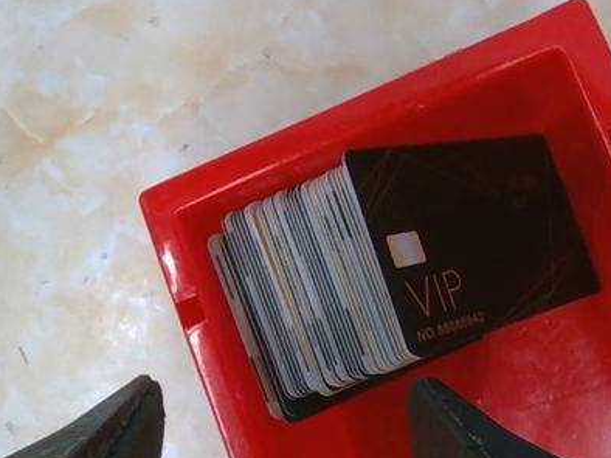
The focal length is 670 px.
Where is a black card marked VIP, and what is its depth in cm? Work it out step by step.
Pixel: (470, 239)
Opposite edges: (353, 149), (441, 353)
Apparent size = sqrt((441 - 353)**2 + (353 - 149)**2) = 222 px
Actual size ~ 5.6 cm
Depth = focal length * actual size / apparent size = 670 * 5.6 / 222 = 16.9 cm
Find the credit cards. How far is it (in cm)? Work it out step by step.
Pixel: (317, 300)
Opposite edges: (354, 150), (442, 354)
Apparent size = sqrt((442 - 354)**2 + (354 - 150)**2) = 222 px
Actual size ~ 5.6 cm
Depth = focal length * actual size / apparent size = 670 * 5.6 / 222 = 16.9 cm
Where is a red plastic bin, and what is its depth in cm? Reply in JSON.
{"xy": [579, 430], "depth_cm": 22.2}
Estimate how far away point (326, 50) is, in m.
0.245
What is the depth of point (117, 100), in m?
0.267
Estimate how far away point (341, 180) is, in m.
0.174
